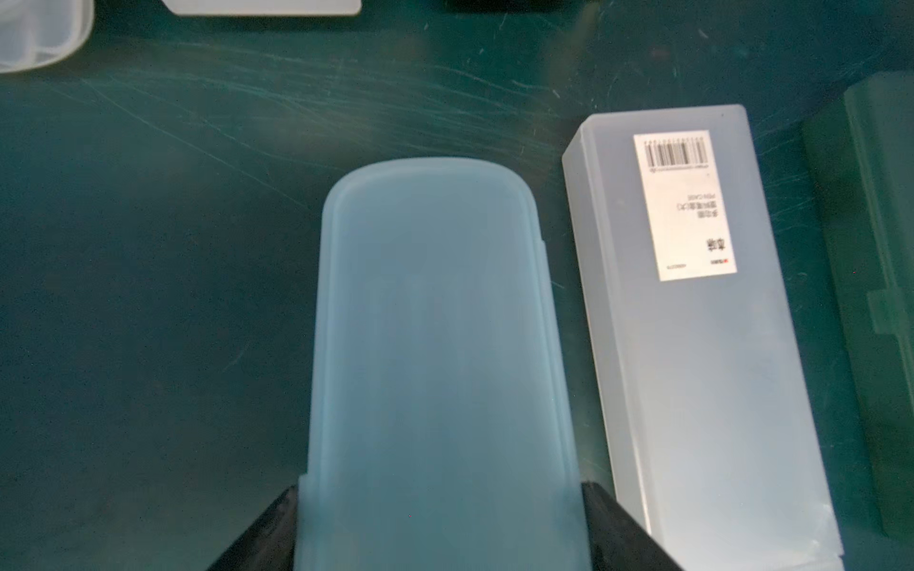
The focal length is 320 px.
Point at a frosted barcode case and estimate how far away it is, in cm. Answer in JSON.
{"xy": [719, 474], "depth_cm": 11.6}
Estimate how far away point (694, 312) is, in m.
0.120
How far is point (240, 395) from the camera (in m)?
0.126
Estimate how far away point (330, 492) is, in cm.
8.0
